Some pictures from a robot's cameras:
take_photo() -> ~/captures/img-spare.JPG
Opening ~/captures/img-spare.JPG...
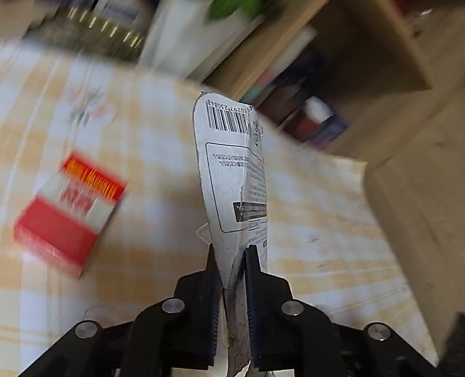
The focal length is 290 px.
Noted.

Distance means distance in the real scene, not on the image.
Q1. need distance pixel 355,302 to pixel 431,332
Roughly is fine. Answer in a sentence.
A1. The distance of pixel 355,302 from pixel 431,332 is about 410 millimetres.

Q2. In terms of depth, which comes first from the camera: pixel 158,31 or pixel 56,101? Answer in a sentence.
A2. Of pixel 158,31 and pixel 56,101, the lower depth value goes to pixel 56,101.

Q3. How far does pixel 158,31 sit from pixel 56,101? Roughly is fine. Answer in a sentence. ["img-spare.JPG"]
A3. The estimated distance from pixel 158,31 to pixel 56,101 is 226 millimetres.

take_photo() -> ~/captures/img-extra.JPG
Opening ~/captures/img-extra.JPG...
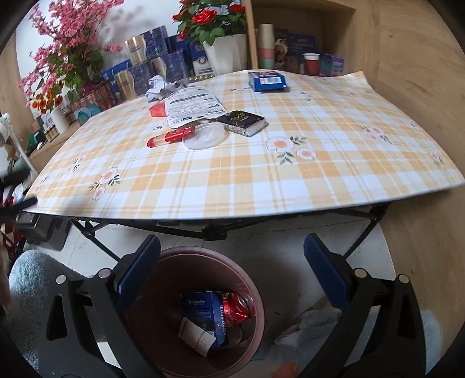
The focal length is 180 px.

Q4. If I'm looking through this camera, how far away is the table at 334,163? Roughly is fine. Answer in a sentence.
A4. The range from the camera to the table at 334,163 is 198 millimetres.

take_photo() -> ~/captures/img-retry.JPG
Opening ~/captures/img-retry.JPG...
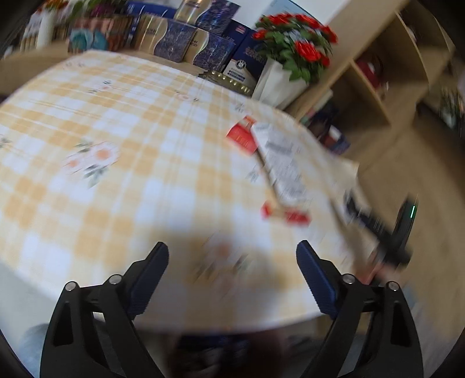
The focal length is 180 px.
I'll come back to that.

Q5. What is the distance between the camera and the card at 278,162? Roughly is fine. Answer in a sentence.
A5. From the viewpoint of this photo, the card at 278,162 is 301 millimetres away.

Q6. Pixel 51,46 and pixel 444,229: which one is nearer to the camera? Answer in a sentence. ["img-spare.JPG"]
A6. Of pixel 444,229 and pixel 51,46, the one nearer the lens is pixel 51,46.

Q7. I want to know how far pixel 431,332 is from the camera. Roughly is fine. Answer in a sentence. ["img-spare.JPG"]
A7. Pixel 431,332 appears at a camera distance of 527 millimetres.

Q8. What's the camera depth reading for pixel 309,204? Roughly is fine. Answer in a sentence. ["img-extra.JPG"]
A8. From where the picture was taken, pixel 309,204 is about 162 millimetres away.

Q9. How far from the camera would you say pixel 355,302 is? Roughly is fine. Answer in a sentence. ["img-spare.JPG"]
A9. The estimated depth of pixel 355,302 from the camera is 377 millimetres.

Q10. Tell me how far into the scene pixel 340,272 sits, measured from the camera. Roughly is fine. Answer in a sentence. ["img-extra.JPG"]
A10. The picture puts pixel 340,272 at a depth of 63 millimetres.

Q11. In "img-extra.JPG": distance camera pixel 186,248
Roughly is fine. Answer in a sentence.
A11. Pixel 186,248 has a depth from the camera of 313 millimetres.

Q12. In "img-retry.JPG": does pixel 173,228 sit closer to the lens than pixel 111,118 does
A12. yep

